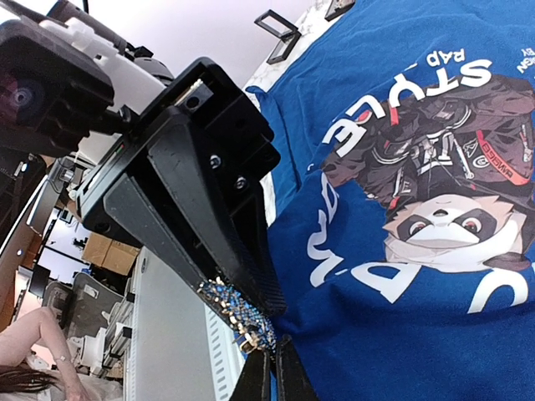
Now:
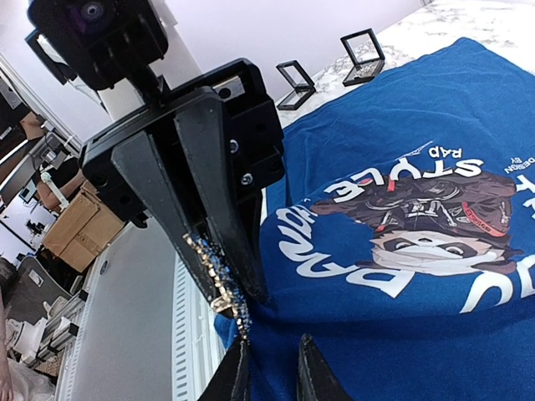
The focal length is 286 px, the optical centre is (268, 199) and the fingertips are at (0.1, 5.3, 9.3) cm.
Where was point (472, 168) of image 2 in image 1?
[480, 73]
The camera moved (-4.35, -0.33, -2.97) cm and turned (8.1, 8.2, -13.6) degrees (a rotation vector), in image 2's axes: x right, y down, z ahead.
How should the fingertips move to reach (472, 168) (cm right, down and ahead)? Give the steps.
In image 1: (480, 73)
Lens distortion: too large to triangulate
Depth ≈ 20.3 cm
Right of the camera ≈ 17.7 cm
Down from the camera ≈ -2.7 cm
From the fingertips = (right, down, depth) − fingertips = (17.7, -2.7, 20.3) − (0.1, 5.3, 9.3) = (17.6, -8.0, 11.0) cm
Between the fingers? no
